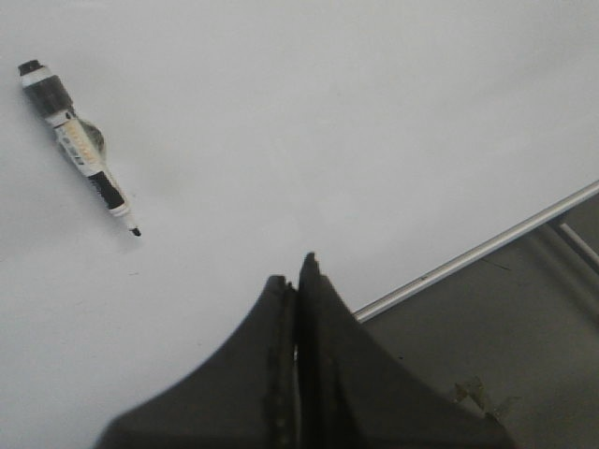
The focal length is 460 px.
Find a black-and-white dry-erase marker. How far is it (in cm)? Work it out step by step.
Pixel: (42, 86)
Edges: (28, 62), (136, 224)
Size in pixels = √((136 − 28)² + (224 − 62)²) = 195 px
Real size ≈ 12.8 cm
Depth = focal length × real size ÷ size in pixels = 460 × 12.8 ÷ 195 = 30.2 cm
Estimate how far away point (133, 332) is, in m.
0.404
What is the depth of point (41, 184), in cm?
33.4
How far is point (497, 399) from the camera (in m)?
1.111
